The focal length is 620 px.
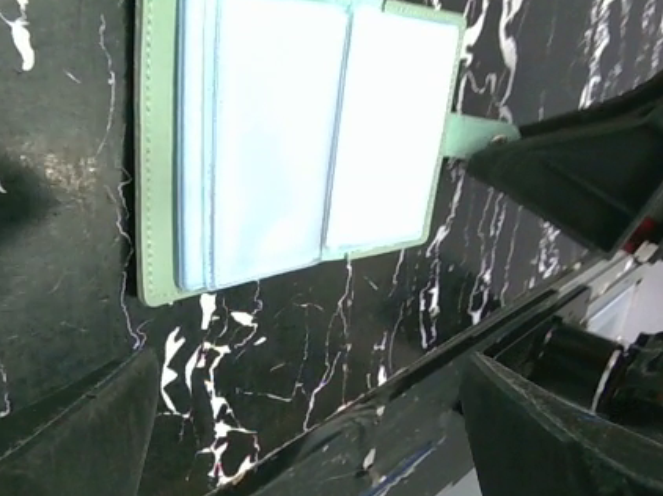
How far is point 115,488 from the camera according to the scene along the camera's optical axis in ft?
0.371

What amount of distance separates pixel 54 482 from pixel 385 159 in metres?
0.199

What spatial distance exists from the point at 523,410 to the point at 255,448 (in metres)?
0.190

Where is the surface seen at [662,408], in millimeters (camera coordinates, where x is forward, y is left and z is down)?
(419, -228, 111)

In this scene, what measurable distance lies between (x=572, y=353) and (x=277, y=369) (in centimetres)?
31.4

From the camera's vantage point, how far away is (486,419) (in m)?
0.123

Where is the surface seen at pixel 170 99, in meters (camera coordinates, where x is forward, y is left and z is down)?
(0.183, 0.048, -0.044)

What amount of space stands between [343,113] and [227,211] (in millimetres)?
64

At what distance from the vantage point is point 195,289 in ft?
0.666

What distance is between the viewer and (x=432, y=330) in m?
0.371

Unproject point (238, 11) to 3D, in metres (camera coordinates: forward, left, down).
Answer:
(0.189, 0.028, -0.071)

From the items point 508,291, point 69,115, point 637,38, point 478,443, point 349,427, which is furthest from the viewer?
point 637,38

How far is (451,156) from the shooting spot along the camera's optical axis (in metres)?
0.312

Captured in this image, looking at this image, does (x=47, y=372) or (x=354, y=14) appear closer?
(x=47, y=372)

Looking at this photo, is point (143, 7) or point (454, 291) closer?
point (143, 7)

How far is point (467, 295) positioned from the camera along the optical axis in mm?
392

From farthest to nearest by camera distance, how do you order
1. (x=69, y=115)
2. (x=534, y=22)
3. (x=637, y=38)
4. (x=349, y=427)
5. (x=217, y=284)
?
(x=637, y=38) > (x=534, y=22) > (x=349, y=427) > (x=217, y=284) > (x=69, y=115)

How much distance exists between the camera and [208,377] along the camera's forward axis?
23.5 centimetres

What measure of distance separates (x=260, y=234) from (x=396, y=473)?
241 millimetres

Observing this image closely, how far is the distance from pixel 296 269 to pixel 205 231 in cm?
4.8

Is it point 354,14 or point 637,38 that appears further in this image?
point 637,38

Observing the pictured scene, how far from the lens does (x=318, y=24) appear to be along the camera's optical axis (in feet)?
0.694

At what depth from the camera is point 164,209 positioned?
0.191m
